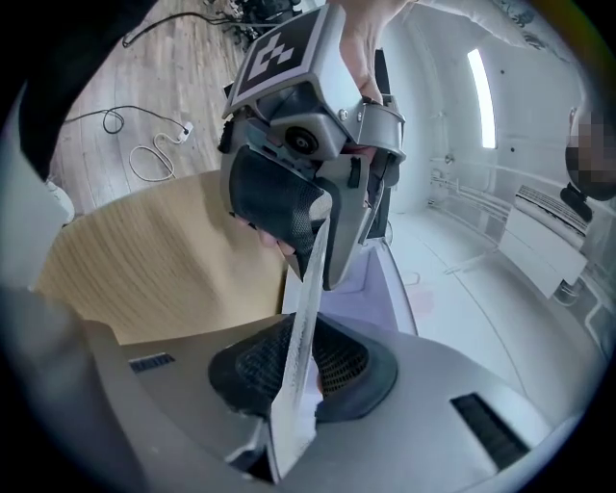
In this photo, of the spot at column 243, row 300 and the spot at column 216, row 321, the one closer to the camera is the spot at column 216, row 321.
A straight line from the spot at column 216, row 321 to the spot at column 437, row 218 would be 3.46 metres long.
The z-distance from the camera to the spot at column 217, row 234 is 0.17 metres.
Of the spot at column 234, row 266 and the spot at column 239, row 145, the one with the larger depth is the spot at column 234, row 266.
The distance from the camera to the spot at column 437, row 218 comes out to 2.30 metres.
